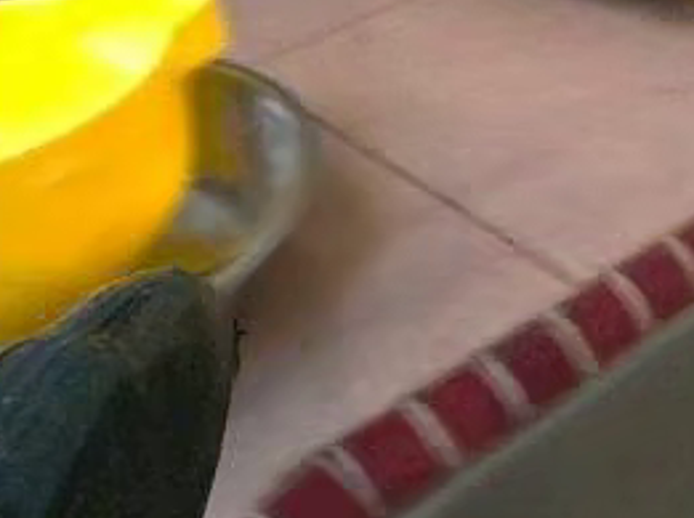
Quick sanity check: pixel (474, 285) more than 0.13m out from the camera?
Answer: yep
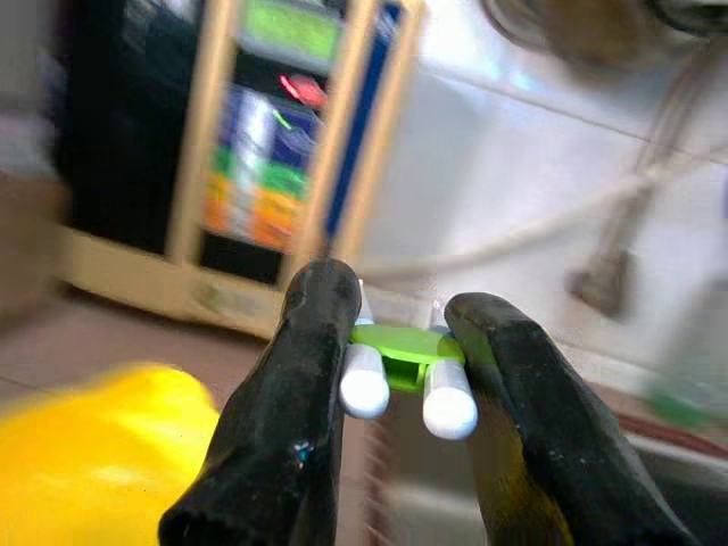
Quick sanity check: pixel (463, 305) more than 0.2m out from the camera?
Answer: nope
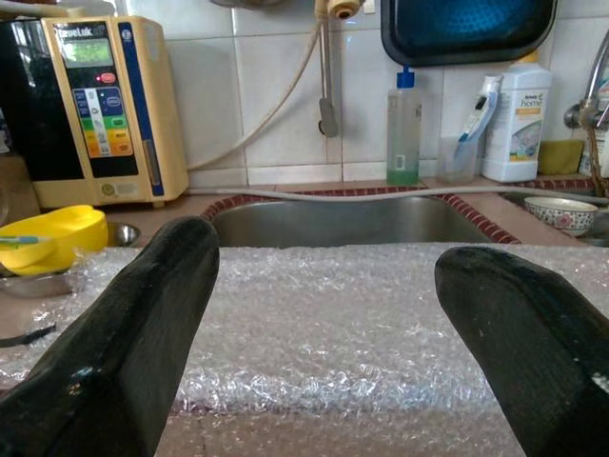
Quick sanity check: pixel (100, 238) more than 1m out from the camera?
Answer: nope
